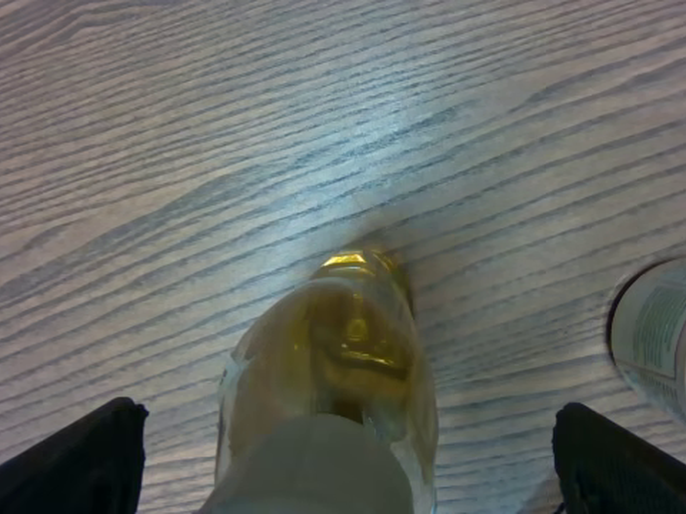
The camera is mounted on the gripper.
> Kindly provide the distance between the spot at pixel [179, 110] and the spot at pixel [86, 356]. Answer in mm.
125 millimetres
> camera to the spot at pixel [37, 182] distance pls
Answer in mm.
220 millimetres
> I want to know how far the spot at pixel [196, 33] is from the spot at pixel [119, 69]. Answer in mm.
39 millimetres
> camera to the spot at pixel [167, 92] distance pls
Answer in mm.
211 millimetres
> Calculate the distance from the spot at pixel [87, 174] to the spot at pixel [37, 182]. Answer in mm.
25 millimetres
